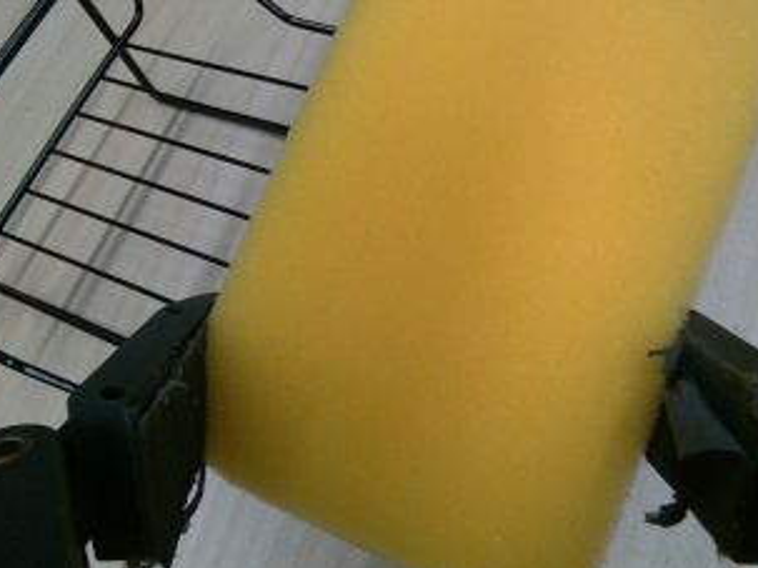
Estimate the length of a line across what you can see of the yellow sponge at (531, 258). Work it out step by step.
Physical size ≈ 6.6 cm
Opposite edges: (280, 167), (682, 314)
Size in pixels = √((682 − 280)² + (314 − 167)²) = 428 px
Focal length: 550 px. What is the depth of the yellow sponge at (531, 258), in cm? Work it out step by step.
Distance = focal length × physical size ÷ size in pixels = 550 × 6.6 ÷ 428 = 8.5 cm
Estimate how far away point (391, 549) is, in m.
0.080
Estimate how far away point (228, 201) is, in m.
0.226
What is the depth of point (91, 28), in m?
0.275
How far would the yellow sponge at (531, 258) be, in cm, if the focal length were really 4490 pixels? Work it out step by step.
Distance = focal length × physical size ÷ size in pixels = 4490 × 6.6 ÷ 428 = 69.2 cm
